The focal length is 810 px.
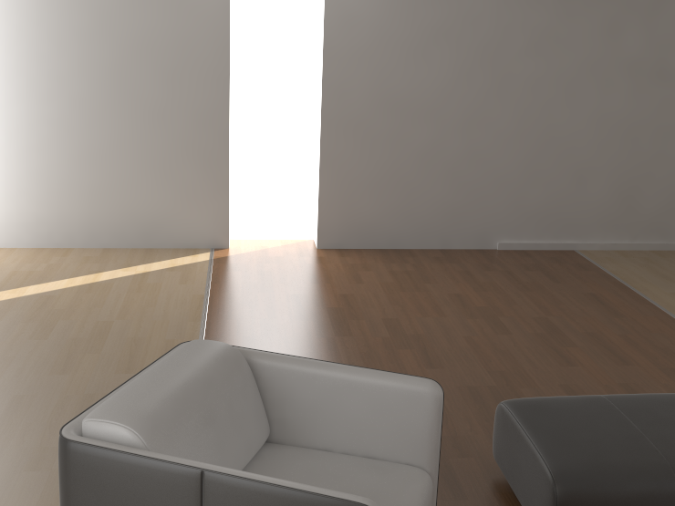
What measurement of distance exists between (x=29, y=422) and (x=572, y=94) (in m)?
4.74

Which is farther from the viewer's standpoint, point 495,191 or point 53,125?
point 495,191

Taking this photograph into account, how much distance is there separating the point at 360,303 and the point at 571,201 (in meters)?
2.38

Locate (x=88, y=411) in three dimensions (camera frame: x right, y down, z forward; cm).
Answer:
(-70, 44, 229)

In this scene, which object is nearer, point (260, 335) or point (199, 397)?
point (199, 397)

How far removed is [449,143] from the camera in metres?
6.41

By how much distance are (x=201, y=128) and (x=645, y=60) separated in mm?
3567

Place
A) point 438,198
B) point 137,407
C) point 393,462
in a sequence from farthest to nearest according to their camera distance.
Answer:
point 438,198, point 393,462, point 137,407

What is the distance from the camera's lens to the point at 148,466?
6.78 ft

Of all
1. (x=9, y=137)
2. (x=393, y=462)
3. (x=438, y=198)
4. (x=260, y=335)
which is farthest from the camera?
(x=438, y=198)

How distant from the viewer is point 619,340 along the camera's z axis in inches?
189

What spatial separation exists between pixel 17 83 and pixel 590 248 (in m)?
4.71

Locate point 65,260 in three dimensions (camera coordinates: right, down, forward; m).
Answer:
(-2.00, 0.05, 5.97)

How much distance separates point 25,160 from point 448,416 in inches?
155

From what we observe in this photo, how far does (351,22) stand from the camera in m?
6.06

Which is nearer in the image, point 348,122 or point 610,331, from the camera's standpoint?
point 610,331

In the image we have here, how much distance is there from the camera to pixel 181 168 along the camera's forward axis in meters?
6.21

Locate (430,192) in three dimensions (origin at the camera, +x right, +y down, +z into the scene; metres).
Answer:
(0.75, -0.49, 6.50)

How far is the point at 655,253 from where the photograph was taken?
6.73 metres

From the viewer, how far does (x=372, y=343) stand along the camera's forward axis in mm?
4613

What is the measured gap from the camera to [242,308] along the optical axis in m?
5.09

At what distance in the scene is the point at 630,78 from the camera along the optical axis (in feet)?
21.1

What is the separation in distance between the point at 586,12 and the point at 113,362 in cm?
444
